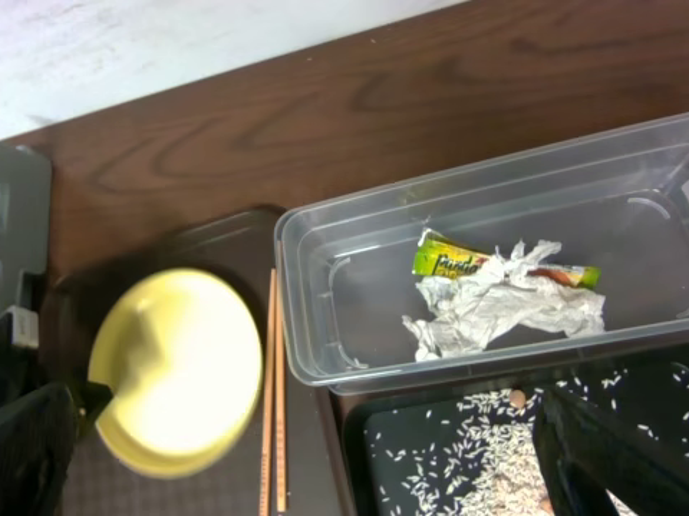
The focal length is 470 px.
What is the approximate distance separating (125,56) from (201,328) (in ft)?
1.06

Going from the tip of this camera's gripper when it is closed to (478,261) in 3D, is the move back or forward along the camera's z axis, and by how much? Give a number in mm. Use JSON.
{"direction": "forward", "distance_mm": 291}

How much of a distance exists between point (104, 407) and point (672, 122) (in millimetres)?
515

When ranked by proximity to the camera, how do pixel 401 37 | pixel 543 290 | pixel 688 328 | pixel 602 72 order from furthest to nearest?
pixel 401 37, pixel 602 72, pixel 543 290, pixel 688 328

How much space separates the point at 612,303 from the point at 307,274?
0.788 feet

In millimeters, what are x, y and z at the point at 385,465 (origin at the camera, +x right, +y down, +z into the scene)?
(32, 167, 380)

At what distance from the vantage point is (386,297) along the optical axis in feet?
1.38

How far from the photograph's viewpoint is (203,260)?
1.544 ft

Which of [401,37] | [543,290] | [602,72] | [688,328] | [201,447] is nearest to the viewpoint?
[688,328]

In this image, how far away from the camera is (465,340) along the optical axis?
37.5cm

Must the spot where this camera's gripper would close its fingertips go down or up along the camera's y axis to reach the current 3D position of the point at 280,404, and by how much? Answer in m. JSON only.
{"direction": "down", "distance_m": 0.095}

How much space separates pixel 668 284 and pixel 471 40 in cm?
29.1

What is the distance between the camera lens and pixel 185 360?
17.28 inches

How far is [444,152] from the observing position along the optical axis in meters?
0.46

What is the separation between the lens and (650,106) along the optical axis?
42.9cm

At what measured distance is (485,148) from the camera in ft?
1.47

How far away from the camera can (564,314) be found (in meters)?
0.37

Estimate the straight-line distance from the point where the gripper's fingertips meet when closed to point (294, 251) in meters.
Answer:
0.27

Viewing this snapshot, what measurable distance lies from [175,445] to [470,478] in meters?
0.26

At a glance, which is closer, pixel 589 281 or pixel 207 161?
pixel 589 281

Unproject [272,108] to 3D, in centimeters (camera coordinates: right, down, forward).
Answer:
(-8.2, -16.8, 51.5)

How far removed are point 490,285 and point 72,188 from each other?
0.49 meters

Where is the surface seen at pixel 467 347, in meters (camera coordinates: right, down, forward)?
(0.095, 0.070, 0.376)

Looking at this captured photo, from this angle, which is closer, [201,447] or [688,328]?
[688,328]

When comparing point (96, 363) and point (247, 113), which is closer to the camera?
point (96, 363)

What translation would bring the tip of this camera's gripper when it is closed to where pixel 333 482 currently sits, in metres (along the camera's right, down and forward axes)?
(0.000, 0.149, 0.285)

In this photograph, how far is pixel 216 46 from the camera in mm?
511
